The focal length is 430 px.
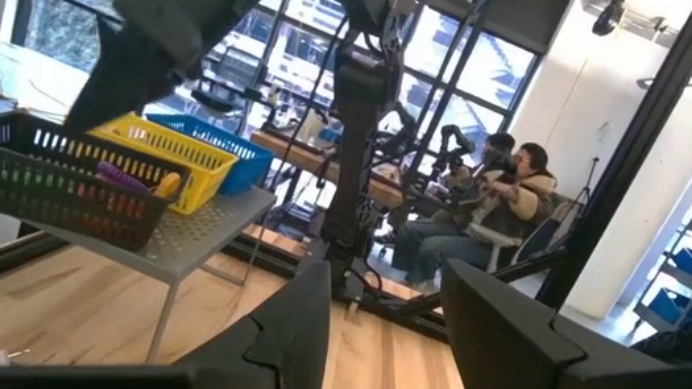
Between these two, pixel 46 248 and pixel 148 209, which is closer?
pixel 148 209

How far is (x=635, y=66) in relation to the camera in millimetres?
3888

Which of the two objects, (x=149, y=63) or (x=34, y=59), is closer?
(x=149, y=63)

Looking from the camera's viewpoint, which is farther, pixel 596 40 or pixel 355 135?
pixel 596 40

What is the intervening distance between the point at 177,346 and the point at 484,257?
2.161 m

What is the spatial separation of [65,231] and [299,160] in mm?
1766

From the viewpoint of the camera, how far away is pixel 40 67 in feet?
13.236

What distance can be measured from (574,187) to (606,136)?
564 mm

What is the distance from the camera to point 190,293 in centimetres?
59.7

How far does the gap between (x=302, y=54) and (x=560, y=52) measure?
8.009 feet

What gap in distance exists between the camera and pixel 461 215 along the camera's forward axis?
2587 millimetres

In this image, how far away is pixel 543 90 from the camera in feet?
13.445

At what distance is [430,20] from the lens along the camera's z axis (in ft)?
13.629

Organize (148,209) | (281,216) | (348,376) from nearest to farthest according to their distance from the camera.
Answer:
(148,209) < (348,376) < (281,216)

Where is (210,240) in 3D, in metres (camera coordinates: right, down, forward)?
(-0.133, 0.046, 0.421)

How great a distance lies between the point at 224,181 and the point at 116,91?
264mm

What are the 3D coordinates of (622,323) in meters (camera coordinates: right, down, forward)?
(2.473, 1.154, 3.715)

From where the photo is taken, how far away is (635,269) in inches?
147.50

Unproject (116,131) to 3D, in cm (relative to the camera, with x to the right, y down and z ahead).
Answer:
(-25.8, -7.1, 48.2)

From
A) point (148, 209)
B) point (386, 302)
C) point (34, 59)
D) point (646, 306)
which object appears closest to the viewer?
point (148, 209)

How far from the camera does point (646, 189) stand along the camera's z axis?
3.629 metres

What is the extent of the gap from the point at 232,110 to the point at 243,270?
355.1 cm

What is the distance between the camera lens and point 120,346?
0.453 m
